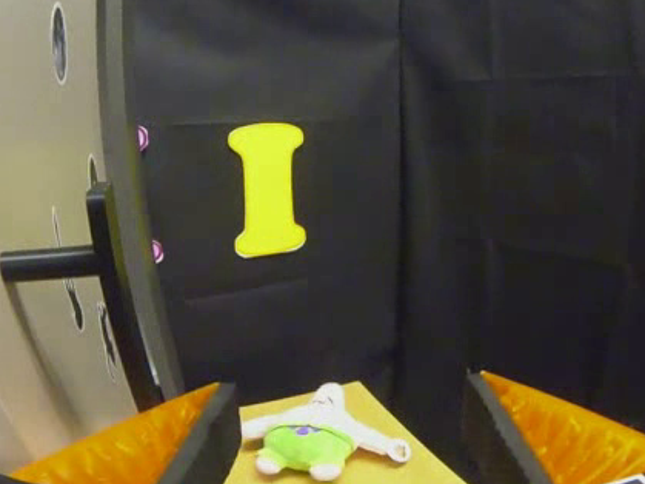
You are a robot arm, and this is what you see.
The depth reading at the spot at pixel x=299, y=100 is 107 cm.
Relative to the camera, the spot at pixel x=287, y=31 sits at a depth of 101 cm.
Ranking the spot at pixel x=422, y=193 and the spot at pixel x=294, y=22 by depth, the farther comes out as the spot at pixel x=422, y=193.
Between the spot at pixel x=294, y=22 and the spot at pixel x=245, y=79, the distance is 19 cm.
